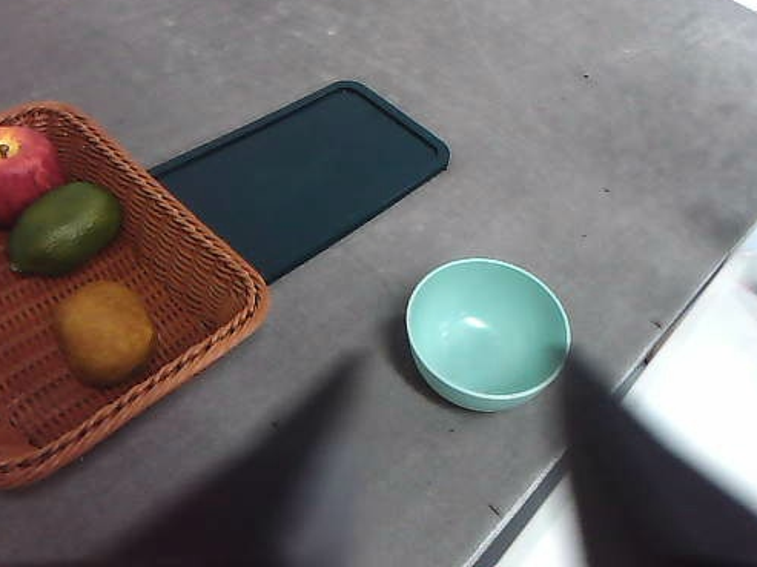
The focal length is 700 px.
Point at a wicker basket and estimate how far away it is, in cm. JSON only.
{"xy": [33, 420], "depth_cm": 44.5}
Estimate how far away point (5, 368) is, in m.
0.465
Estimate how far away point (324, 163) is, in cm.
66.4
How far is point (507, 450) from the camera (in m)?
0.495
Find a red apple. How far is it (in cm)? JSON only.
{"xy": [9, 163], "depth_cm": 50.3}
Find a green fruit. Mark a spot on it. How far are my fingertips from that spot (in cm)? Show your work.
Where the fingertips would meet: at (468, 366), depth ~ 12.3 cm
Green fruit: at (74, 220), depth ~ 50.1 cm
Ahead = object depth - fingertip depth = 50.1 - 12.3 = 37.8 cm
Right of the fingertips ~ -27.8 cm
Down from the fingertips ~ -1.4 cm
Distance = sqrt(ahead**2 + right**2 + down**2) = sqrt(37.8**2 + (-27.8)**2 + (-1.4)**2) = 46.9 cm
